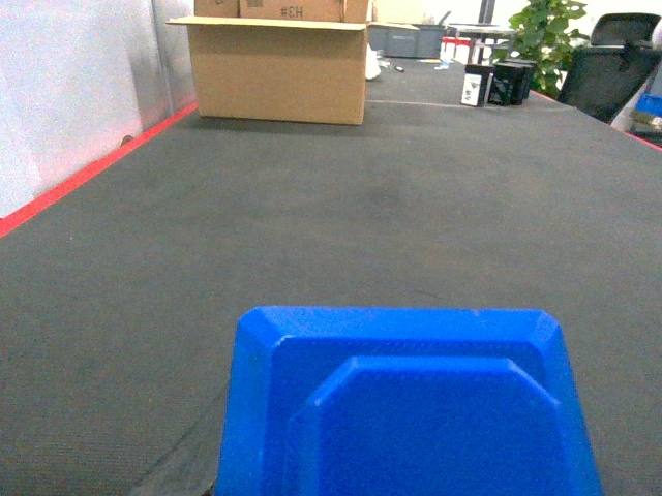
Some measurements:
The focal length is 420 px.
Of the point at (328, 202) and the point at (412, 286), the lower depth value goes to the point at (412, 286).
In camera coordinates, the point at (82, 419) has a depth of 32.9cm.
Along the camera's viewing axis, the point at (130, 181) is 75.8cm out.
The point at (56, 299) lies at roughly 45.5cm from the camera.
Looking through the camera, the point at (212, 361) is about 38.7cm away.
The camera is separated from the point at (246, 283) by 49.3cm.
